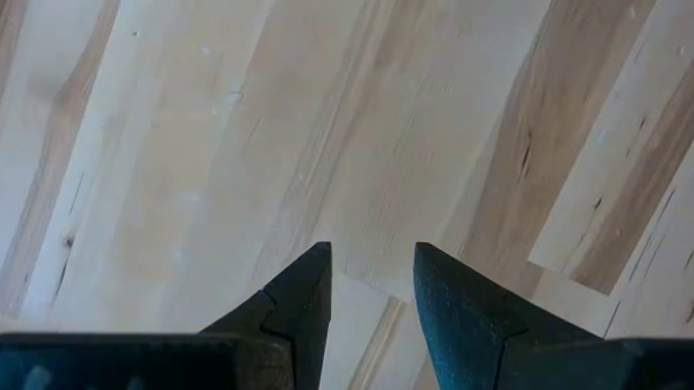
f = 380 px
Q1. Report the depth value at point (31, 192). Report lengths in m. Tell me briefly.
A1. It's roughly 0.239 m from the lens.

Q2. Along the viewing direction, how far away is point (421, 25)? Report lengths in m. Tell me briefly.
A2. Looks like 0.198 m.

Q3. From the camera, how far is point (605, 140)? Report lengths in m. Tell me briefly.
A3. Maybe 0.190 m.

Q4. I'd like to know which is nearer the camera: point (375, 114) or point (14, 259). Tell me briefly.
A4. Closer: point (375, 114)

